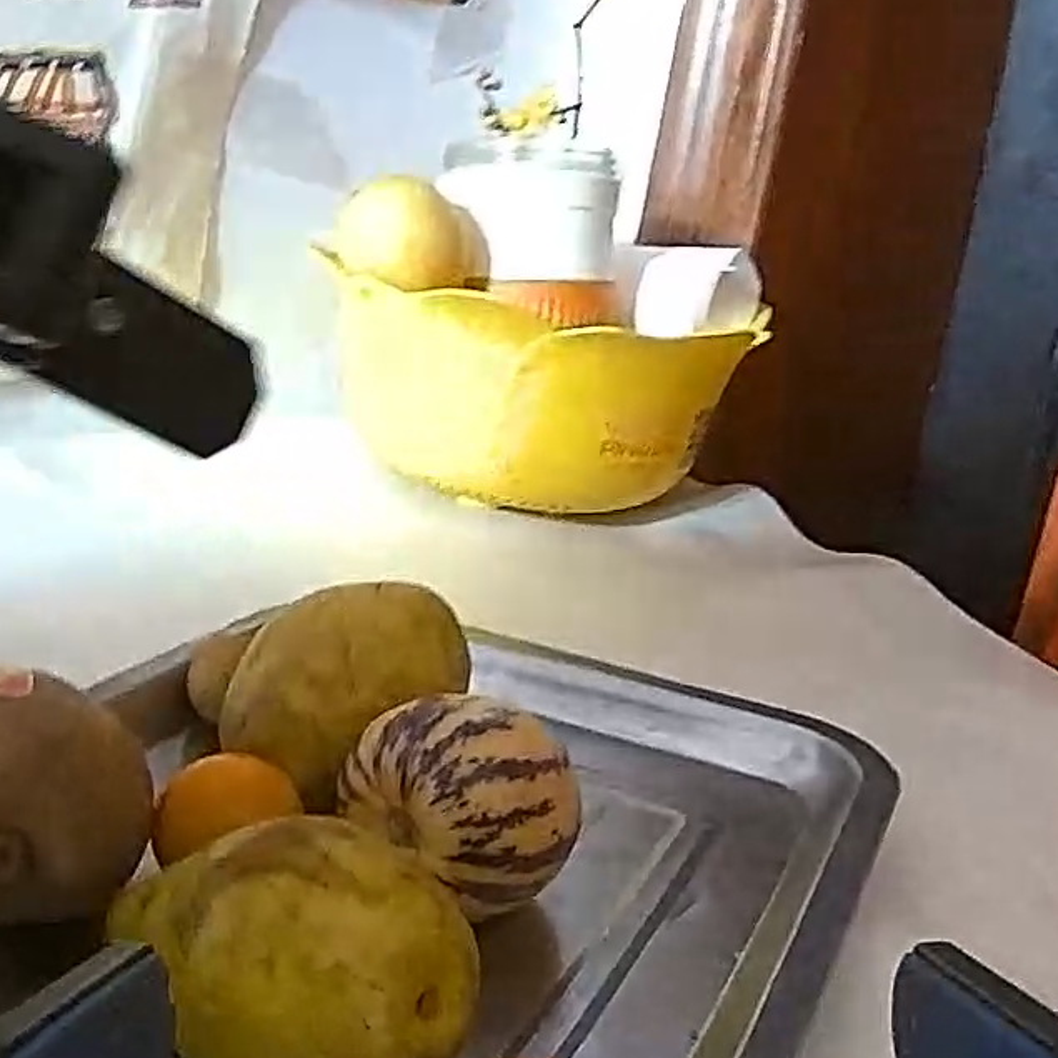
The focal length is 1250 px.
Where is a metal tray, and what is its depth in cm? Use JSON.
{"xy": [738, 845], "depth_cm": 32.0}
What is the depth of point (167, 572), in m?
0.440
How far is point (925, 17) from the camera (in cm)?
63.5
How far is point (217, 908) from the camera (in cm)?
19.5
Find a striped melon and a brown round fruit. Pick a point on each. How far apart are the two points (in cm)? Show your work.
Striped melon: pixel (464, 800), depth ≈ 25.2 cm
Brown round fruit: pixel (17, 793), depth ≈ 22.8 cm
Offset in the image plane ≈ 8.6 cm
Depth offset = 25.2 - 22.8 = 2.4 cm
Distance = √(offset in the image plane² + depth offset²) = √(8.6² + 2.4²) = 8.9 cm
